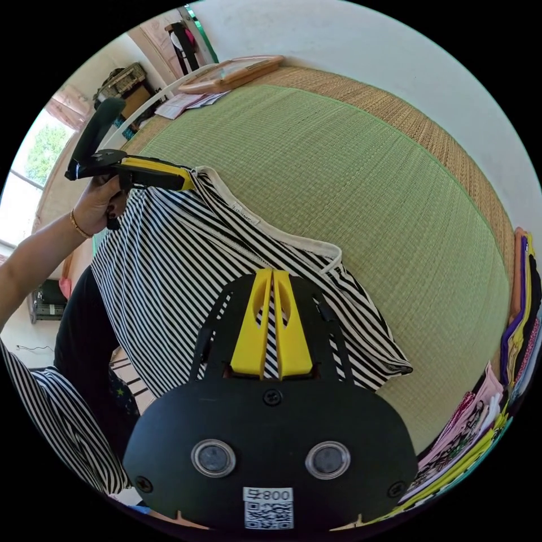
**Question:** i need the depth for the point at column 188, row 185
I need it in centimetres. Format: JSON
**Answer:** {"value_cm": 22.6}

**Question:** i need the depth for the point at column 193, row 222
I need it in centimetres. Format: JSON
**Answer:** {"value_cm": 23.1}

**Question:** please estimate depth for the point at column 305, row 171
I need it in centimetres. Format: JSON
**Answer:** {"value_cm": 22.4}

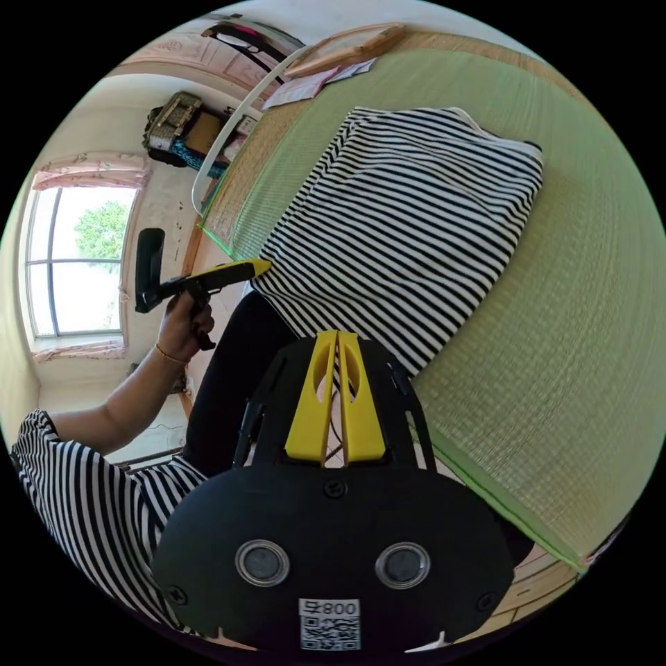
**Question:** i need the depth for the point at column 312, row 265
I need it in centimetres. Format: JSON
**Answer:** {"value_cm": 30.6}

**Question:** i need the depth for the point at column 265, row 217
I need it in centimetres. Format: JSON
**Answer:** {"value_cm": 41.7}

**Question:** please estimate depth for the point at column 462, row 474
I need it in centimetres. Format: JSON
**Answer:** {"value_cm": 19.7}

